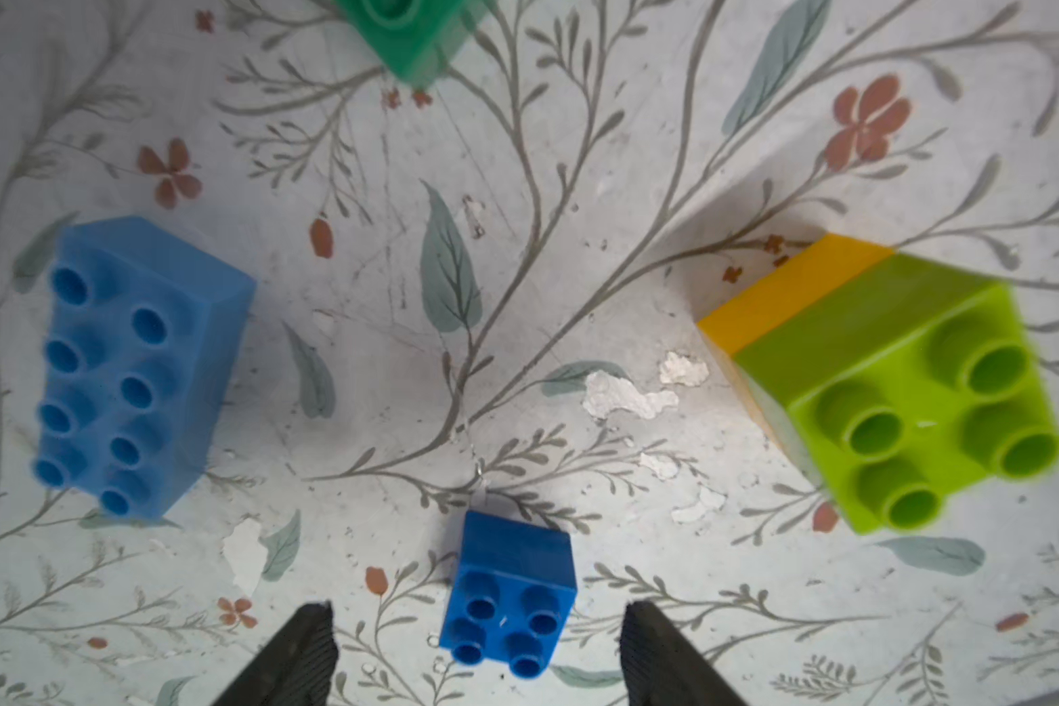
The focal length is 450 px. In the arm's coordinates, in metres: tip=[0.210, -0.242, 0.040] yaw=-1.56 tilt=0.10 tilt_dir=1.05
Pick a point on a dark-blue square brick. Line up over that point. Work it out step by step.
Dark-blue square brick: pixel (509, 599)
Going straight down, the gripper lands at: (498, 528)
Error right in the image ~ 0.004 m
Error up in the image ~ -0.014 m
Image right, in the arm's axes = (cos(yaw), sin(yaw)) = (cos(-1.56), sin(-1.56)) = (0.011, -1.000)
Image up, in the arm's axes = (-sin(yaw), cos(yaw)) = (1.000, 0.011)
Move = error right * image right + error up * image up = 0.004 * (0.011, -1.000) + (-0.014) * (1.000, 0.011) = (-0.014, -0.004) m
Target = tip + move = (0.210, -0.242) + (-0.014, -0.004) = (0.196, -0.246) m
Distance to move = sqrt((-0.014)**2 + (-0.004)**2) = 0.015 m
Lined up already (within 0.02 m)? 0.015 < 0.02, so yes
